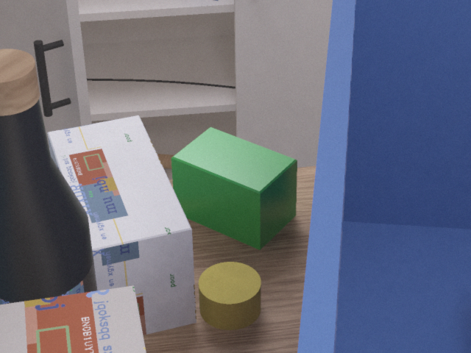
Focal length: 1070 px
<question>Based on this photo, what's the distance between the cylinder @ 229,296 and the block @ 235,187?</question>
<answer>Approx. 8.3 centimetres</answer>
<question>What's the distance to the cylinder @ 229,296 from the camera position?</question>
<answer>Approx. 65.9 centimetres</answer>
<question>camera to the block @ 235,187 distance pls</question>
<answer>Approx. 70.8 centimetres</answer>
